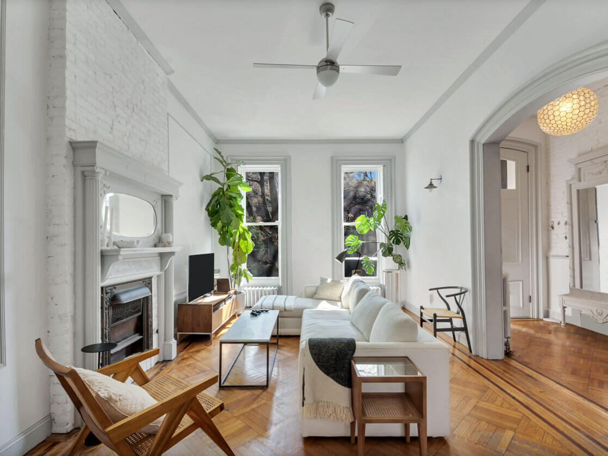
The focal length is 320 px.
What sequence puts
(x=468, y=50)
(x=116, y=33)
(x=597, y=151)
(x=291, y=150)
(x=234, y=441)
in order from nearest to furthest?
1. (x=234, y=441)
2. (x=116, y=33)
3. (x=468, y=50)
4. (x=597, y=151)
5. (x=291, y=150)

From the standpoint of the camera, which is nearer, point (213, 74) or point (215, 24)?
point (215, 24)

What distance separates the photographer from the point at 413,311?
598 cm

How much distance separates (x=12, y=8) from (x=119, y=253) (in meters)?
1.69

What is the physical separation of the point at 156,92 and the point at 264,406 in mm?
3478

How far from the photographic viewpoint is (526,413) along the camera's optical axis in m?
2.46

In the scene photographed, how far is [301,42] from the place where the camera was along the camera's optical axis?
326cm

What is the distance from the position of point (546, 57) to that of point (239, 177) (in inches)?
169

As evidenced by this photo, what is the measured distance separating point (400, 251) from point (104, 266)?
5.35 meters

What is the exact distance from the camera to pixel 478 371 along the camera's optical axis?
3248 millimetres

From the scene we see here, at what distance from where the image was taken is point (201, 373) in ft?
11.0

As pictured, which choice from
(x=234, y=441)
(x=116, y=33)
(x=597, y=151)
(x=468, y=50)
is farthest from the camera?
(x=597, y=151)

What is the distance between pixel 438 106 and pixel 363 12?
2.43 metres

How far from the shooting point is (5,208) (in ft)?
6.39

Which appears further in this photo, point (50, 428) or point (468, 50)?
point (468, 50)

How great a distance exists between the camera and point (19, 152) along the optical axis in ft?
6.74

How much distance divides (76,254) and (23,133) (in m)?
0.87

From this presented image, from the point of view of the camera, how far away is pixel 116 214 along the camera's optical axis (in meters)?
2.84

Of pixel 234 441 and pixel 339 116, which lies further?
pixel 339 116

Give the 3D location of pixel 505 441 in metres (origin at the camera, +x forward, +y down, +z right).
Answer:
(2.12, 1.41, 1.32)

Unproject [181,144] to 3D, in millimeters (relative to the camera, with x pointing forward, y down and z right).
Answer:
(4623, -1200, -1764)

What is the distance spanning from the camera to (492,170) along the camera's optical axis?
3604mm

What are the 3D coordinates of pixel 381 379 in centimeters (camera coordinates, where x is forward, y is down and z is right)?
(190, 89, 45)
